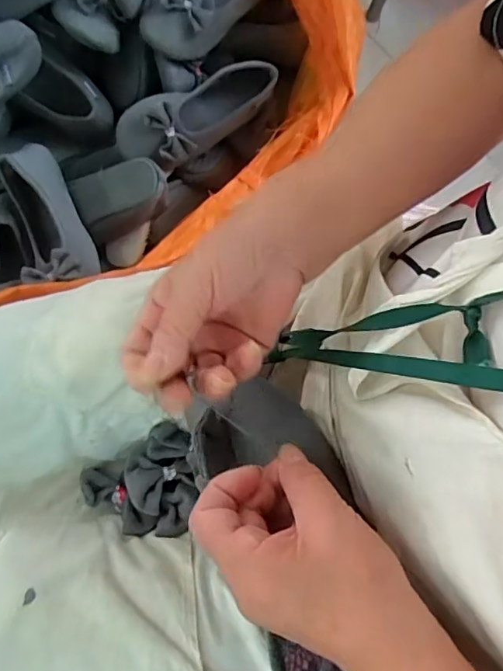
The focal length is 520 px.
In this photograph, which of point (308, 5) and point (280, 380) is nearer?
point (280, 380)

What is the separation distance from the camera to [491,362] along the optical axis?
0.225m

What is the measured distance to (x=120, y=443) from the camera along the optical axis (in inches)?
16.75

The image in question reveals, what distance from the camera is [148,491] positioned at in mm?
401

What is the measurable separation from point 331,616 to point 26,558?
0.226m

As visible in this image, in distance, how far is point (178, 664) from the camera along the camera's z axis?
0.340 meters

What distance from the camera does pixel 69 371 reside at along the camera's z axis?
1.223ft

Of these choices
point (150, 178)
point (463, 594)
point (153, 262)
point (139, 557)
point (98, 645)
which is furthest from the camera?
point (150, 178)

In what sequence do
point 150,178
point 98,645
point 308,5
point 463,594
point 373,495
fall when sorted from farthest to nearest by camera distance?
point 308,5
point 150,178
point 98,645
point 373,495
point 463,594

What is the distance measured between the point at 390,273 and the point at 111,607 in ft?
0.947

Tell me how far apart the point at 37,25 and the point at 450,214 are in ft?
2.058

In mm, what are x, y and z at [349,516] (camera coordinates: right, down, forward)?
(46, 87, 264)

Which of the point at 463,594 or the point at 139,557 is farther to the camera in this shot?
the point at 139,557

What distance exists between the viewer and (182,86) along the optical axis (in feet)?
2.391

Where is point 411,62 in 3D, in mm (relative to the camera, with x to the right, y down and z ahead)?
(97, -167, 325)

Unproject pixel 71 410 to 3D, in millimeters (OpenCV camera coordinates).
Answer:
(-138, 57, 386)

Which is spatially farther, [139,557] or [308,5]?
[308,5]

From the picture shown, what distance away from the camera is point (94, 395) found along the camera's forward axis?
0.382m

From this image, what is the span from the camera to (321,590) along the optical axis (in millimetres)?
245

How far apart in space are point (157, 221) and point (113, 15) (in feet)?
0.939

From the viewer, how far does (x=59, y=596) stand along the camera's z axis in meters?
0.346

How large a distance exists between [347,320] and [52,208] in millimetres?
455

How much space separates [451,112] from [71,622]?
0.411m
